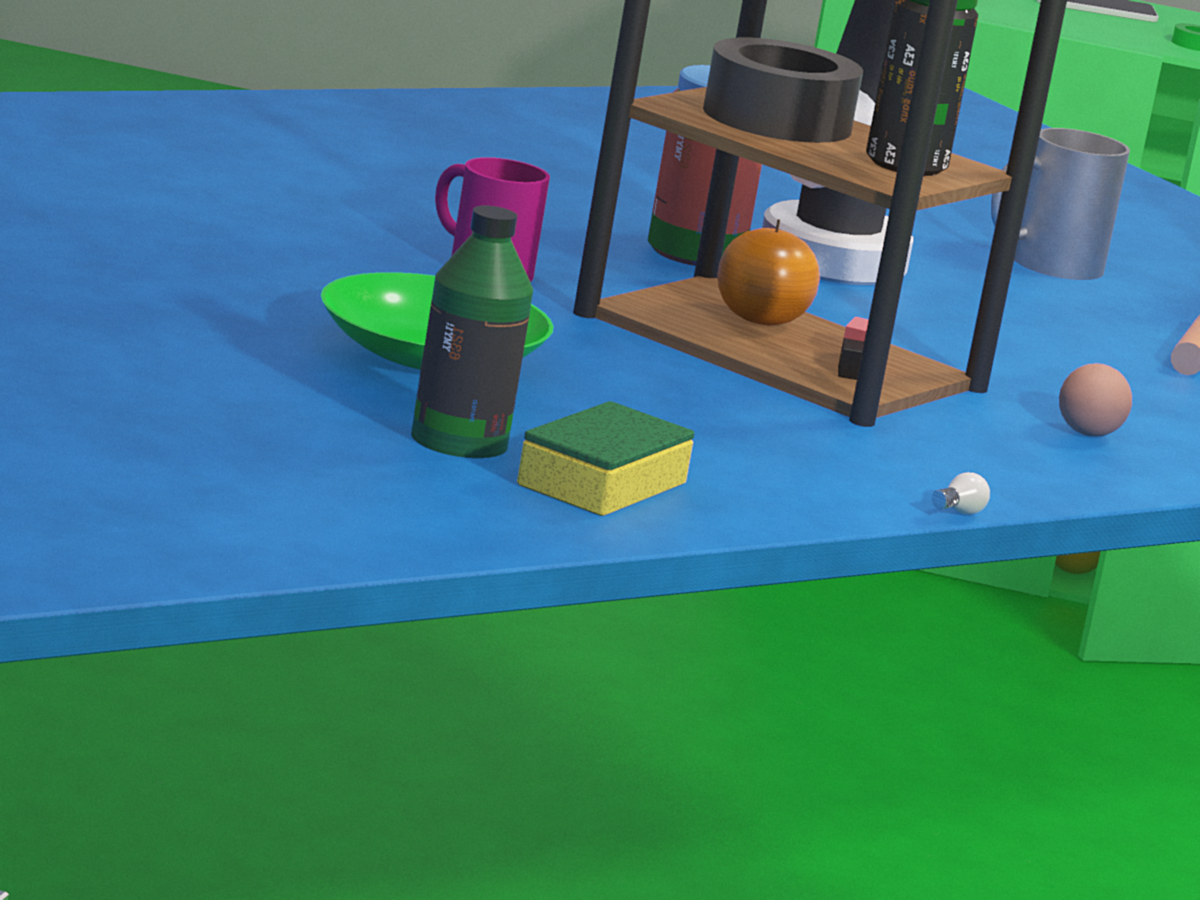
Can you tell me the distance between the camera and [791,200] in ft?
10.59

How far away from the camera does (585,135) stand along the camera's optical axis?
136.13 inches

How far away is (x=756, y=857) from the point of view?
3.84 m

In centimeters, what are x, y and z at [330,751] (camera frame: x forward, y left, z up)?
(391.3, 27.2, -30.4)

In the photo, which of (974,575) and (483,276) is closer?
(483,276)

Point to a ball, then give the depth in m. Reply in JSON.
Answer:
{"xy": [1095, 400], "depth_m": 2.840}

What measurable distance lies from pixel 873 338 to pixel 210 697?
1.39 meters

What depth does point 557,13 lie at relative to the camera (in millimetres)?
6167

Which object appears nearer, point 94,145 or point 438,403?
point 438,403

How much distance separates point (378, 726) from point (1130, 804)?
80.4 cm

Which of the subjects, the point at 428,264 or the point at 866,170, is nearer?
the point at 866,170

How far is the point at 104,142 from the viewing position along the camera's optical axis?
10.460ft

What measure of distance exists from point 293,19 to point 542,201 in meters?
3.33

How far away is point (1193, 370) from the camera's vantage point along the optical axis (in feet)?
10.03

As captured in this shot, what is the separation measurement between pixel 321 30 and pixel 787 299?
134.23 inches

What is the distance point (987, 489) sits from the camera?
265.4 cm

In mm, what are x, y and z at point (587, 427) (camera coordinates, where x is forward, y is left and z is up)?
(2588, 8, 15)

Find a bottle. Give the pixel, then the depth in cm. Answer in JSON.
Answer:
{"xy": [474, 343], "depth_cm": 258.1}

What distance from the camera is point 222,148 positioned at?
10.591 feet
